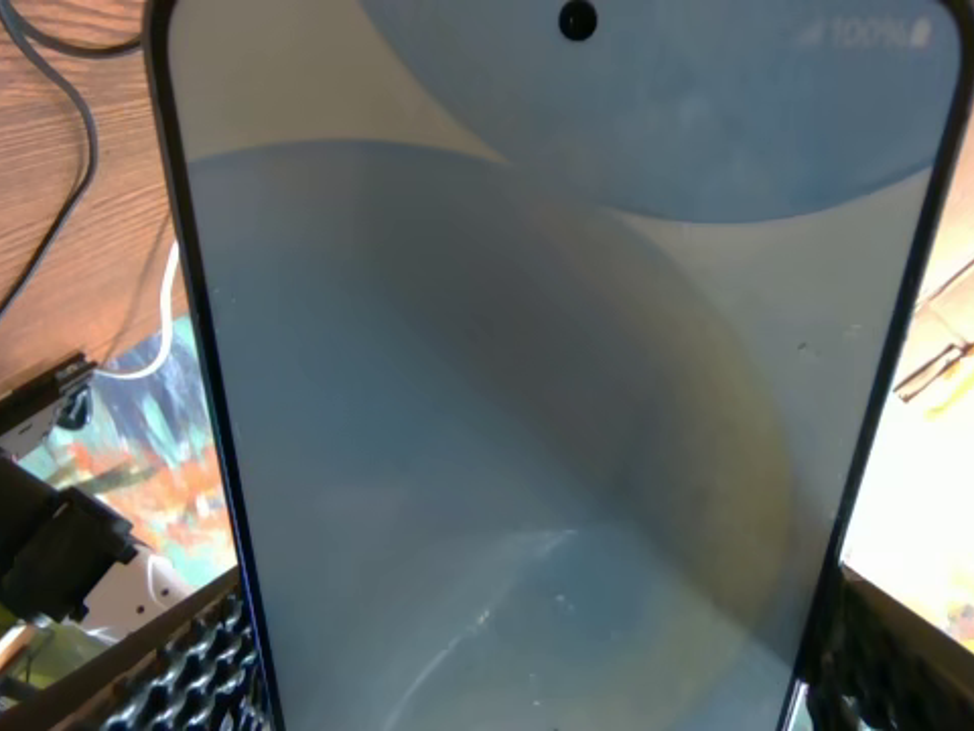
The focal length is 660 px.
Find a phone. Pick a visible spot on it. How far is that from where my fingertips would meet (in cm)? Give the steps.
Where the fingertips would meet: pixel (509, 600), depth ≈ 9.5 cm
Phone: pixel (557, 216), depth ≈ 6.6 cm
Ahead = object depth - fingertip depth = 6.6 - 9.5 = -2.9 cm
Right of the fingertips ≈ 0.5 cm
Down from the fingertips ≈ -4.9 cm
Total distance = √(ahead² + right² + down²) = √((-2.9)² + 0.5² + (-4.9)²) = 5.7 cm
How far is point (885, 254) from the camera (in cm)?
6.6
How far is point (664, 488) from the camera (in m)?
0.077
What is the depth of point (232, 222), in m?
0.066
